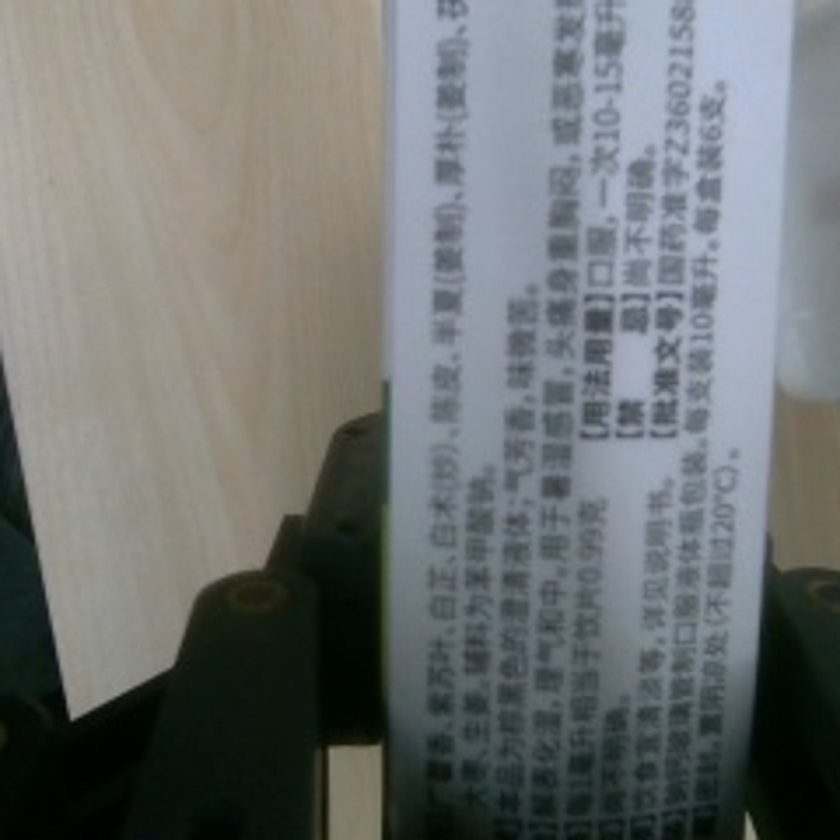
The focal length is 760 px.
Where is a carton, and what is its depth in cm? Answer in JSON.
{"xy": [589, 400], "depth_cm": 6.2}
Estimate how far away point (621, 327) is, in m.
0.062
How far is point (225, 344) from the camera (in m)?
0.201
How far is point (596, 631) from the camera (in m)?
0.065
